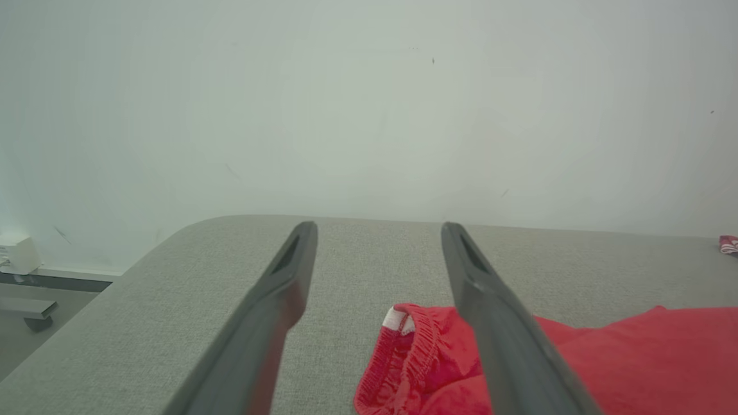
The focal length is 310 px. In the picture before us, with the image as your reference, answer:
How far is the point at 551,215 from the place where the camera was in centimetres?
67.7

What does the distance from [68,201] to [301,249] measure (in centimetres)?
93.5

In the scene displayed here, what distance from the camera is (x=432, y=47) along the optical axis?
0.571 meters

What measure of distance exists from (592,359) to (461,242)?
19.6 cm

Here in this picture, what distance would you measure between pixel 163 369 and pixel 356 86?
0.527 meters

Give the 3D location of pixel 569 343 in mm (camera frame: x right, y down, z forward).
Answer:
(157, 107, 235)

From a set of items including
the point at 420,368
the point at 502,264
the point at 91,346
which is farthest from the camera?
the point at 502,264

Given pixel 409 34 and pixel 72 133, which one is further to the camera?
pixel 72 133

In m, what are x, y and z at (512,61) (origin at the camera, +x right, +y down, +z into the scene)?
(0.261, -0.267, 0.573)

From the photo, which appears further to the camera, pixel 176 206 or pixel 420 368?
pixel 176 206

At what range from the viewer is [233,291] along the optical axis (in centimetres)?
32.7

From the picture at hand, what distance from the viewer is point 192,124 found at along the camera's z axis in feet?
2.090

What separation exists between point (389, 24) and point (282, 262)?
23.01 inches

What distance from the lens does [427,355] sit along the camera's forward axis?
19.9 cm

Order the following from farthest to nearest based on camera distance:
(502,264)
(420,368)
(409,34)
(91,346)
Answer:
(409,34) → (502,264) → (91,346) → (420,368)

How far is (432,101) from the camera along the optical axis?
602 millimetres

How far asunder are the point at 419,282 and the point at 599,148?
0.534 meters

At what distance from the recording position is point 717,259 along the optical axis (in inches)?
16.90

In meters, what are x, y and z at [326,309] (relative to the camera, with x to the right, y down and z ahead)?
(-0.041, 0.101, 0.303)

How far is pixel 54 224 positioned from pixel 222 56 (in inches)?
24.46

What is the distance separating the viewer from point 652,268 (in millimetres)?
392

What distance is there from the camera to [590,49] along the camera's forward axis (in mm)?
561

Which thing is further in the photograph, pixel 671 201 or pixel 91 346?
pixel 671 201
